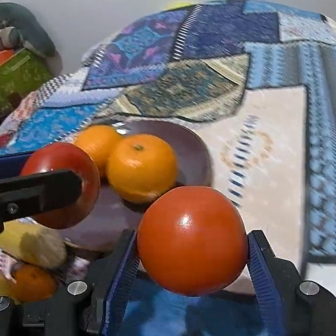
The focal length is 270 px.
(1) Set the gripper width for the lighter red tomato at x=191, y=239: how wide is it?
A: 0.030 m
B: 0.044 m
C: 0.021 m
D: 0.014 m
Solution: B
